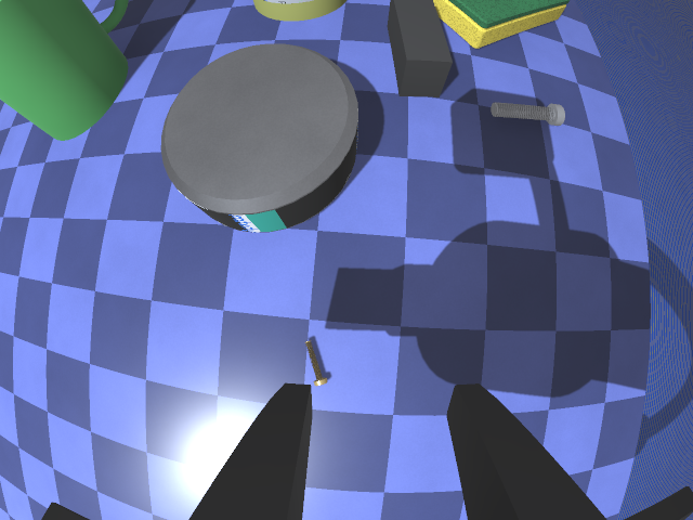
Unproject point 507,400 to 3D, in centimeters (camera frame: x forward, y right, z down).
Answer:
(13.5, 7.4, 6.4)

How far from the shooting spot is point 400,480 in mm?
130

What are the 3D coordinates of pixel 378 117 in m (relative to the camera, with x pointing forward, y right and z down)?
(0.160, 0.016, -0.071)

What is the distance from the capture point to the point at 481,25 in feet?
0.490

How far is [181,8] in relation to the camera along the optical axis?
0.593 feet

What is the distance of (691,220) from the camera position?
2.584 ft

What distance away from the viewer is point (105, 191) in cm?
15.5

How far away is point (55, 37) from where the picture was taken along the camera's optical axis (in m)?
0.102

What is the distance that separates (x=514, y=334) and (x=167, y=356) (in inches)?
6.34

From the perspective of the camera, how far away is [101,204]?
0.504 feet

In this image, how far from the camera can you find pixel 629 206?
0.152m

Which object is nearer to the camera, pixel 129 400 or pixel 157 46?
pixel 129 400

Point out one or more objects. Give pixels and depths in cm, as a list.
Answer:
- mug [60, 63]: 11.4 cm
- bolt [315, 366]: 13.6 cm
- block [418, 48]: 13.5 cm
- can [262, 137]: 12.0 cm

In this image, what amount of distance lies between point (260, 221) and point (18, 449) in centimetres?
23.3

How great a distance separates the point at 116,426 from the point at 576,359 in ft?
0.772

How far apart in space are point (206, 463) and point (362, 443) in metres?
0.074

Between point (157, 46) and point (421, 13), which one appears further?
point (157, 46)
